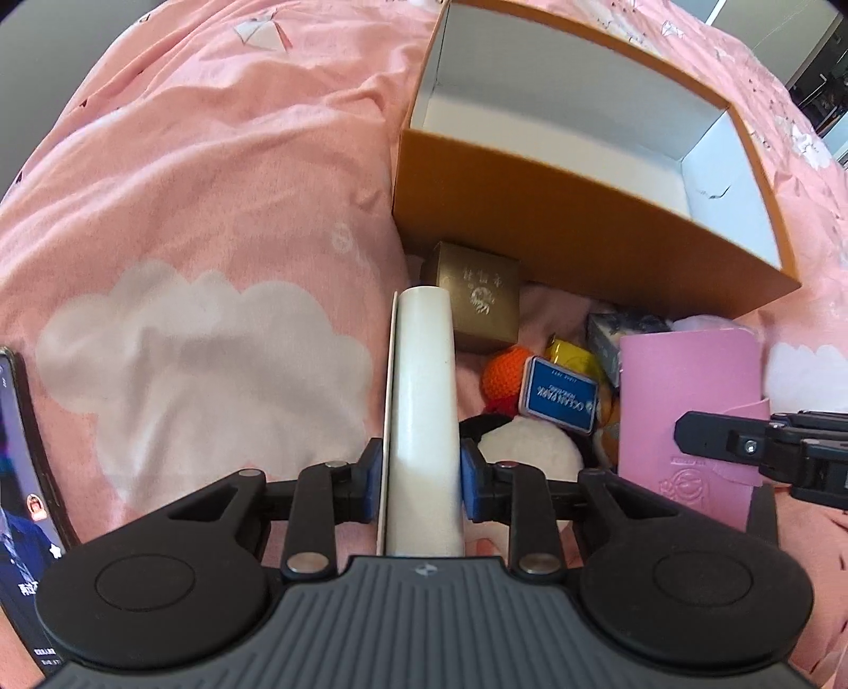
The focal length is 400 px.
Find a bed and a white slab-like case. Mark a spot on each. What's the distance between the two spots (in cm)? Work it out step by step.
Bed: at (186, 212), depth ≈ 14.9 cm
White slab-like case: at (424, 403), depth ≈ 13.9 cm
Offset across the image ≈ 13.7 cm
Depth offset = 14.9 - 13.9 = 1.0 cm
Straight-line distance = √(offset across the image² + depth offset²) = √(13.7² + 1.0²) = 13.7 cm
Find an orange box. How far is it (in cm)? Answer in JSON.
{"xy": [557, 239], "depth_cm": 21.5}
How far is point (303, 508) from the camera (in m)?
0.077
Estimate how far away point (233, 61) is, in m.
0.227
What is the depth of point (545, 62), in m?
0.276
